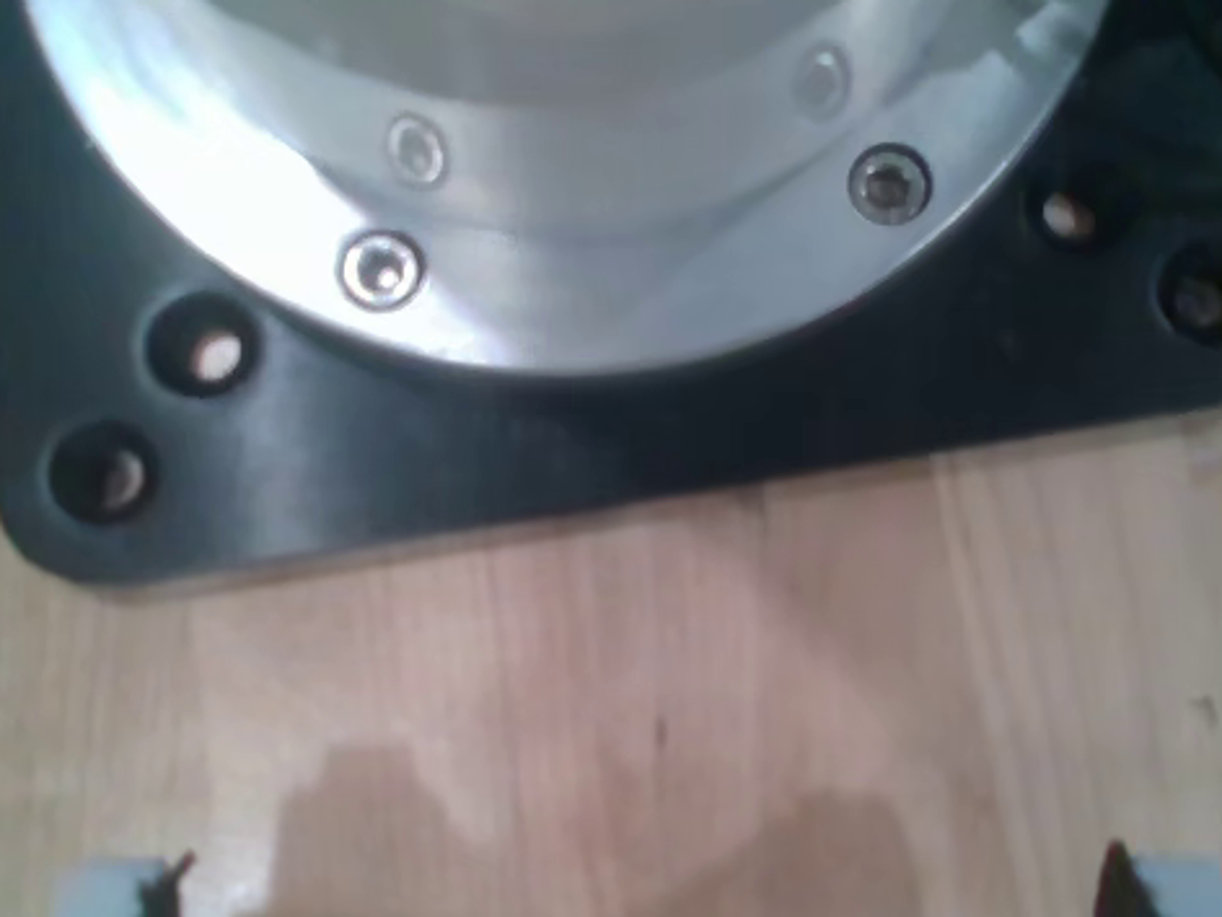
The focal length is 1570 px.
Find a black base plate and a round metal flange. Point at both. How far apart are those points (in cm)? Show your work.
Black base plate: at (337, 449), depth ≈ 17.3 cm
Round metal flange: at (666, 226), depth ≈ 16.3 cm
Difference across the image ≈ 4.3 cm
Depth difference = 17.3 - 16.3 = 1.0 cm
Total distance = sqrt(difference across the image^2 + depth difference^2) = sqrt(4.3^2 + 1.0^2) = 4.4 cm
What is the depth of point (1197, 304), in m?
0.177
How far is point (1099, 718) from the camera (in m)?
0.172
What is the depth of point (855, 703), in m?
0.172
